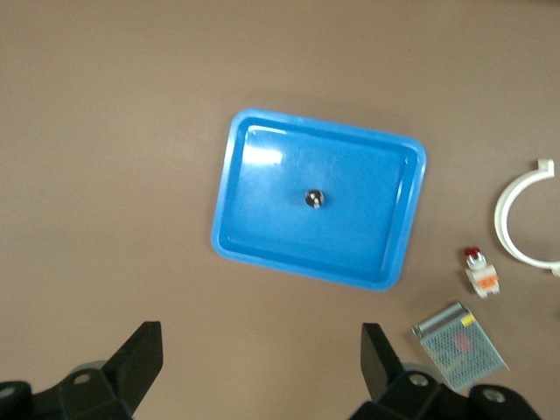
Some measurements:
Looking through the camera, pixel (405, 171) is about 58.5 centimeters away.
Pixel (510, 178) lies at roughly 57.8 centimeters from the camera.
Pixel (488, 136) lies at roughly 57.4 centimeters from the camera.
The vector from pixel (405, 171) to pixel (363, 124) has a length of 10.8 centimeters.
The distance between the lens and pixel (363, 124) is 59.0 centimeters.
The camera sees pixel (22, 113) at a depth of 63.6 centimeters.
